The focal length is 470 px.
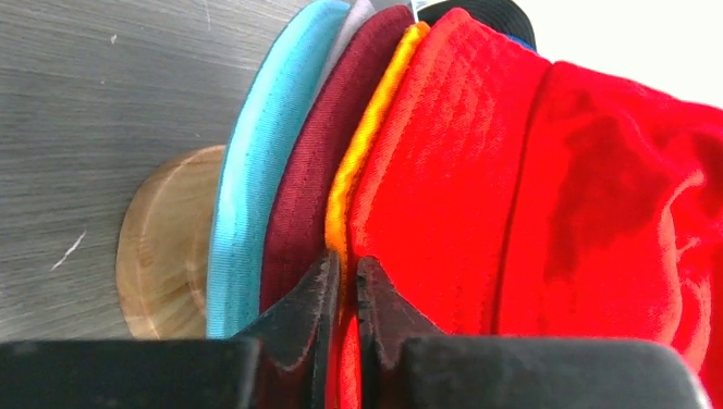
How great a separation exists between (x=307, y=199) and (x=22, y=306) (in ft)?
0.550

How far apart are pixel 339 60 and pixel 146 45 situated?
0.184 m

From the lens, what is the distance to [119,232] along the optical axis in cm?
26.0

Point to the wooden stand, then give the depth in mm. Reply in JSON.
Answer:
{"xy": [161, 243], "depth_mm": 258}

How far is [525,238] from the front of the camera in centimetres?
14.7

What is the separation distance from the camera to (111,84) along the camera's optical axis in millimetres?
263

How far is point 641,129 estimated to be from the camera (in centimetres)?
16.4

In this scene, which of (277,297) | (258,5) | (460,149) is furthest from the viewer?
(258,5)

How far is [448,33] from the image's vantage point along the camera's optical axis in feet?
0.548

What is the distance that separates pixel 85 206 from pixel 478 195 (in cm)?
20.6

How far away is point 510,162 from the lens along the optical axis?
0.157 metres

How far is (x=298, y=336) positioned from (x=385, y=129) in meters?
0.083

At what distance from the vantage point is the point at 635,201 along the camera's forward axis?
145mm

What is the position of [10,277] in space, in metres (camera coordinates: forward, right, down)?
(0.211, -0.162, 0.034)

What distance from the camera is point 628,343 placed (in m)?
0.036

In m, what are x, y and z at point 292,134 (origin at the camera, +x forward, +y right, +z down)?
(0.154, -0.023, -0.023)

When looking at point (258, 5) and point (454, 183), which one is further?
point (258, 5)
